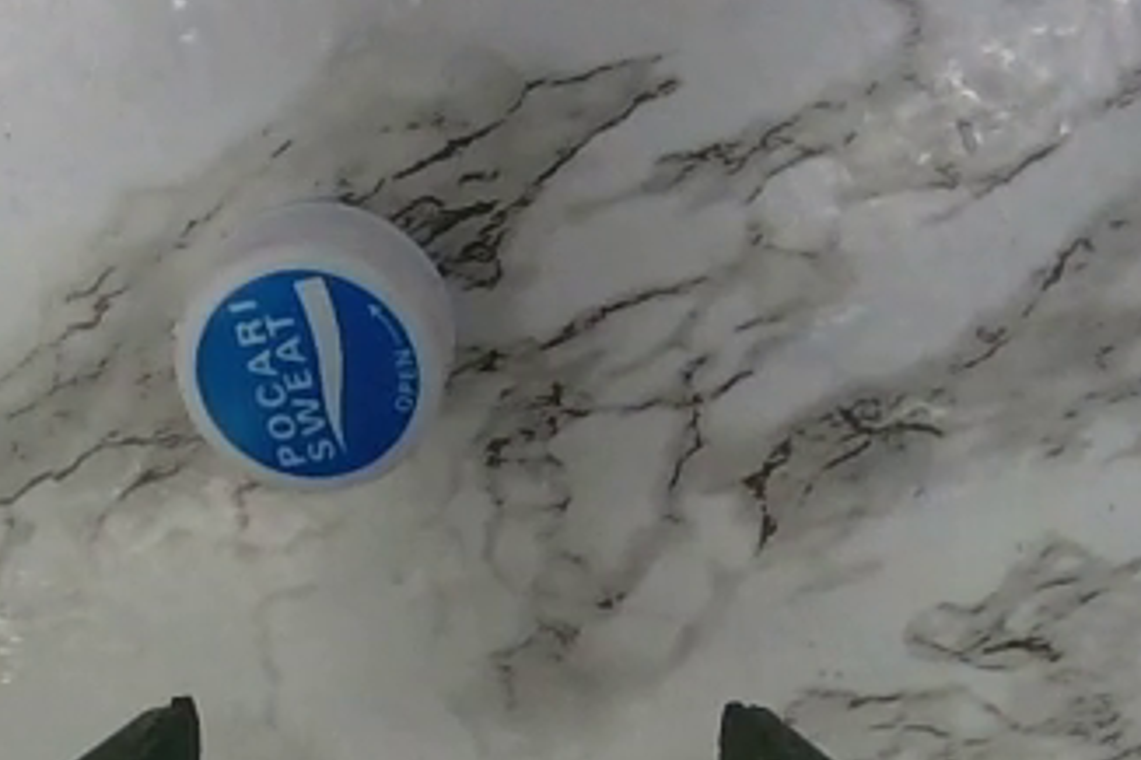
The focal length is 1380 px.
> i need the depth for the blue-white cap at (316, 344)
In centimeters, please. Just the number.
15
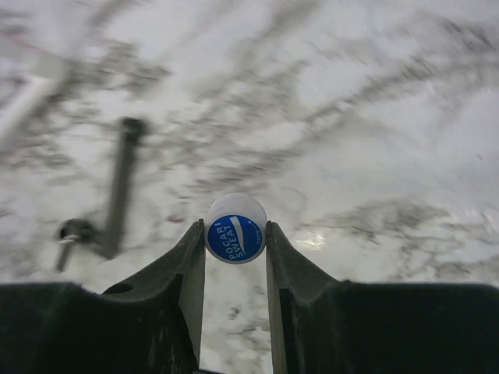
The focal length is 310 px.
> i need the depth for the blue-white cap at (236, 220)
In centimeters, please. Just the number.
13
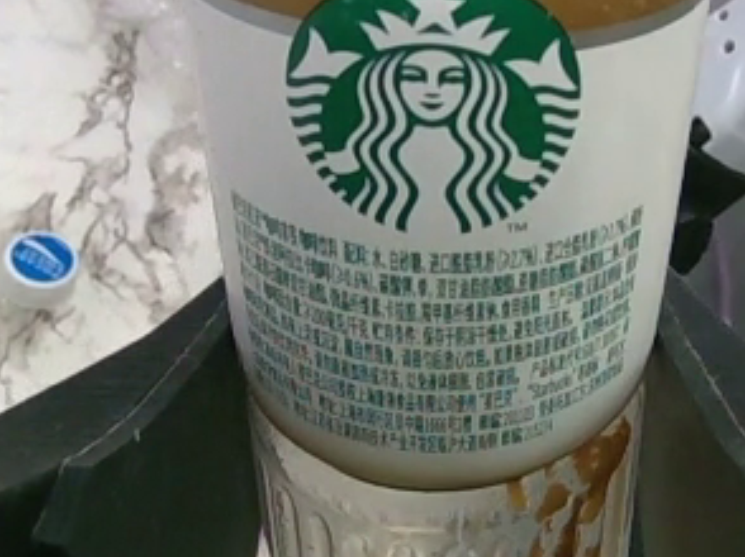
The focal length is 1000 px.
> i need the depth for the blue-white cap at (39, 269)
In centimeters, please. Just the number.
41
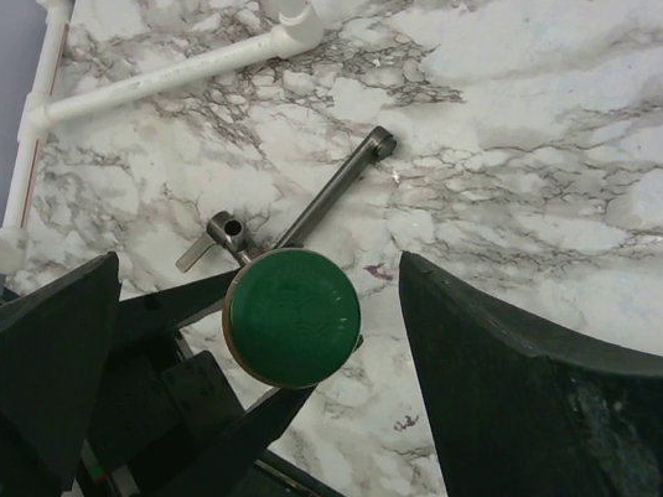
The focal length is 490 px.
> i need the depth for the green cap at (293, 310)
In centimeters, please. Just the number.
18
